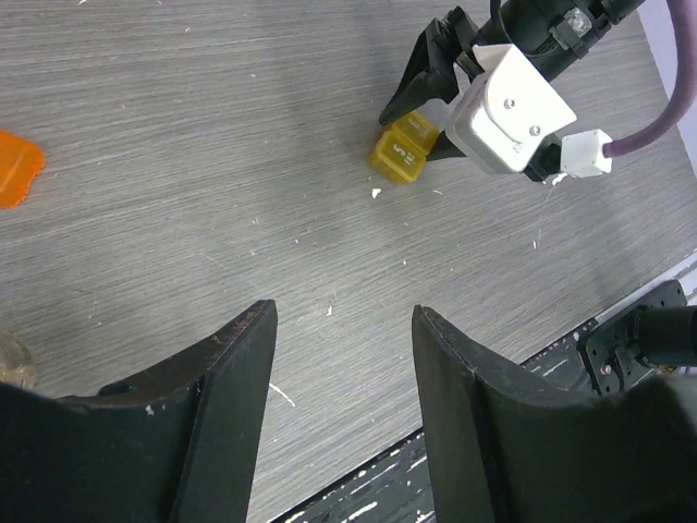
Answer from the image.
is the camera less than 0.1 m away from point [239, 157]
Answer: No
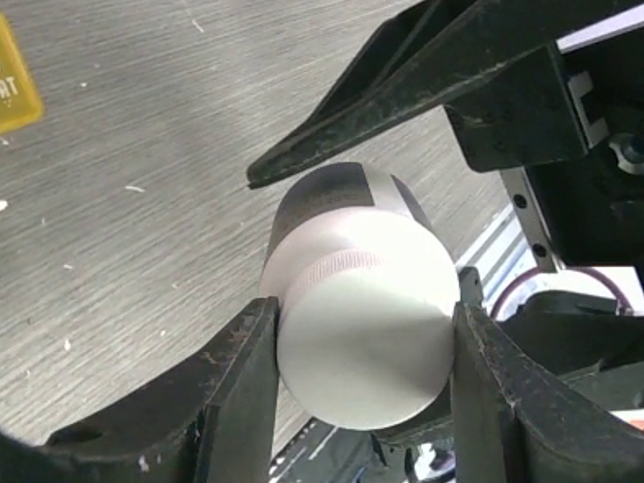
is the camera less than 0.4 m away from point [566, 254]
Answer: Yes
